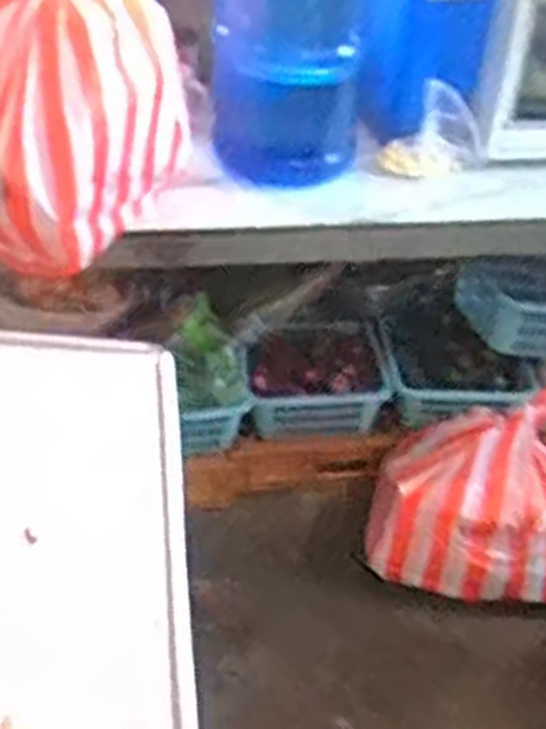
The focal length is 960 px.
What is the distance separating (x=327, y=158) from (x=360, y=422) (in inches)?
21.08

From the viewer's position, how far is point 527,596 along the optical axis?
178.8cm

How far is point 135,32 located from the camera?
55.43 inches

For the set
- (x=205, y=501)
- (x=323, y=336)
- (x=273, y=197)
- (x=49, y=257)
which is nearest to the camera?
(x=49, y=257)

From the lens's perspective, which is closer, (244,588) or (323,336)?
(244,588)

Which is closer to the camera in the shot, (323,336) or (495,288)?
(495,288)

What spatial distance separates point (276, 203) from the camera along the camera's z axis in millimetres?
1775

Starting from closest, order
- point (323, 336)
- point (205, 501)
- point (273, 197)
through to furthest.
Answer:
point (273, 197), point (205, 501), point (323, 336)

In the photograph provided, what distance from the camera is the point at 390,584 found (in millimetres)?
1897

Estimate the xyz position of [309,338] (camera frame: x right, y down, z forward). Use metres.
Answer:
(0.089, -0.058, 2.333)

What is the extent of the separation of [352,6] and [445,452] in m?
0.795

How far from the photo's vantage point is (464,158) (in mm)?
1863

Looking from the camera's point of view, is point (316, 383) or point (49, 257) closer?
point (49, 257)

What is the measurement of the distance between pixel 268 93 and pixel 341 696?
102.7cm

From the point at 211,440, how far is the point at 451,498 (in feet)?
1.643

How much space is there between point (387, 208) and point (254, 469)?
584mm

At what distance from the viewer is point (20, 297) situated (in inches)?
73.84

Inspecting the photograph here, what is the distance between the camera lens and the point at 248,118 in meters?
1.727

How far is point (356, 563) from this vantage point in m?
1.967

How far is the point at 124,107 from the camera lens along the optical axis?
54.86 inches

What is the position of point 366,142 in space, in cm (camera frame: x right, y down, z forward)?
(17.2, -39.9, 181.9)

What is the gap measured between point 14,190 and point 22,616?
37.88 inches

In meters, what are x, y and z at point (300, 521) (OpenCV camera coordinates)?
(0.057, 0.329, 1.980)
